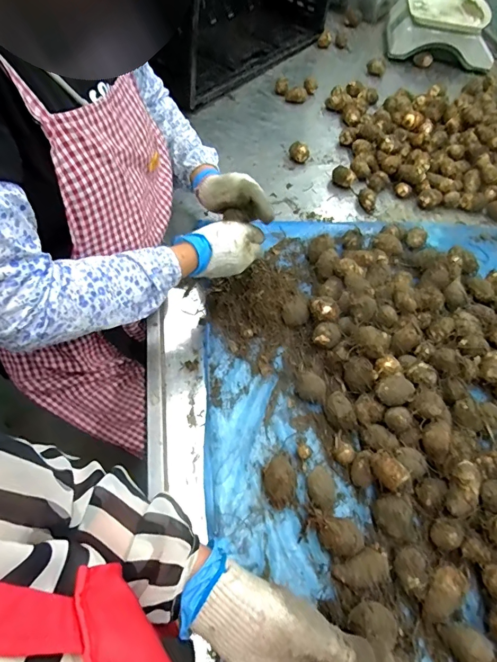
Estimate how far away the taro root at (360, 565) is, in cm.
46.8
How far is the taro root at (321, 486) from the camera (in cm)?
51.6
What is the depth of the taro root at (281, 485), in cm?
51.4
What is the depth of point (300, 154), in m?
0.875
